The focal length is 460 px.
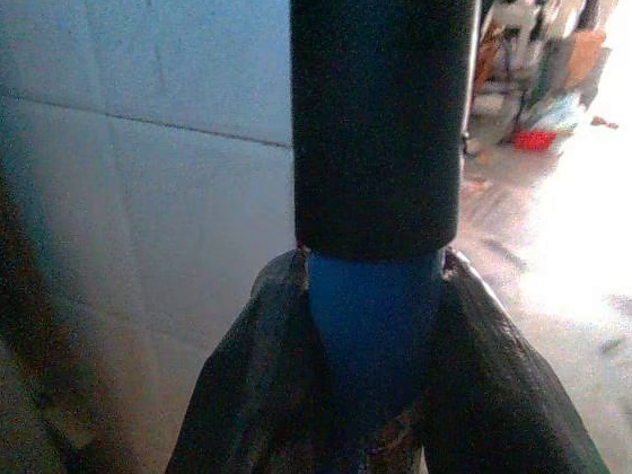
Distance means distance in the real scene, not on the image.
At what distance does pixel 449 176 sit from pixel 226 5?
24.9 centimetres

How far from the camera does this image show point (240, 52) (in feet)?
0.912

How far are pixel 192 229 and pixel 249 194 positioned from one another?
0.233ft

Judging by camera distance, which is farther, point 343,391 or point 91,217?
point 91,217

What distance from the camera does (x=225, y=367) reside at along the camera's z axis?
0.063 meters

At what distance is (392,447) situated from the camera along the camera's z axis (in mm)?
75

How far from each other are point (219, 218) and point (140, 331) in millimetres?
191

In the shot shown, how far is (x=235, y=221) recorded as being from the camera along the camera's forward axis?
0.345 m

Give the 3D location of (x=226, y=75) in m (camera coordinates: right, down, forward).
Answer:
(-0.056, -0.101, 0.290)

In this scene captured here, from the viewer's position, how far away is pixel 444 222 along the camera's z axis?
6.4cm

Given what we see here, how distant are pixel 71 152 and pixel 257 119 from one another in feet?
0.627

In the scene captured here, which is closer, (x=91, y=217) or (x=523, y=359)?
(x=523, y=359)

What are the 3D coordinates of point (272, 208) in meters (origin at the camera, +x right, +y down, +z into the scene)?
(-0.031, -0.020, 0.325)

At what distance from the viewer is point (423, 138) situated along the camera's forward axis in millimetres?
58

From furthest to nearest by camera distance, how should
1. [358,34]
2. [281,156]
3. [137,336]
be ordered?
[137,336]
[281,156]
[358,34]

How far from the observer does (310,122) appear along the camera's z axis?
0.199ft

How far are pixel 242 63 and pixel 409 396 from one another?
25.3cm

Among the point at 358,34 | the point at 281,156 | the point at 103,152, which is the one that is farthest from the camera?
the point at 103,152

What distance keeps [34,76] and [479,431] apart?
0.414 metres

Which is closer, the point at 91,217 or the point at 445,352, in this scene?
the point at 445,352

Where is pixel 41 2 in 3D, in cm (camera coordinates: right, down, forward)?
(-19.1, -16.3, 32.5)

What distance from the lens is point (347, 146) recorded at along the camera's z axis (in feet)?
0.190

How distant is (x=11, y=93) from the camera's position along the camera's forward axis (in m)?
0.383
